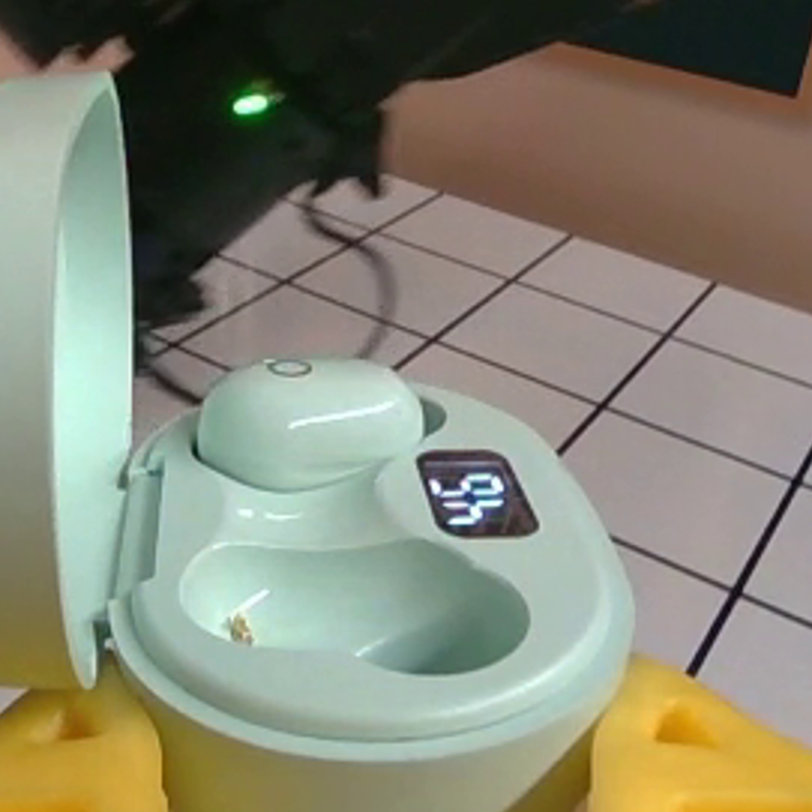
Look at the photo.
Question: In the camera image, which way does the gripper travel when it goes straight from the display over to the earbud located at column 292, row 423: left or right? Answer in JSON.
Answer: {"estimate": "left"}

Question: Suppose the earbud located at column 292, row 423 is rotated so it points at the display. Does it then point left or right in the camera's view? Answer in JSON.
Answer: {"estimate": "right"}

